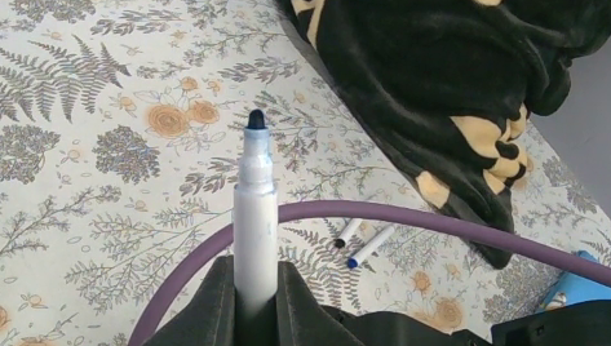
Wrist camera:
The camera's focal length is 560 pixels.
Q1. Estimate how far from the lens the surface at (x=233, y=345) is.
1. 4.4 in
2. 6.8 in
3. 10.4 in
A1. 1

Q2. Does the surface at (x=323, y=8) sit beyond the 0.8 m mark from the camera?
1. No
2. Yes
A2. 1

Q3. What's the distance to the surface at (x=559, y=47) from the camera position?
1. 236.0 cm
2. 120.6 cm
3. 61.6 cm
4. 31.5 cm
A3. 3

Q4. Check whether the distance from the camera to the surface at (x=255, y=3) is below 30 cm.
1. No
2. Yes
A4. 1

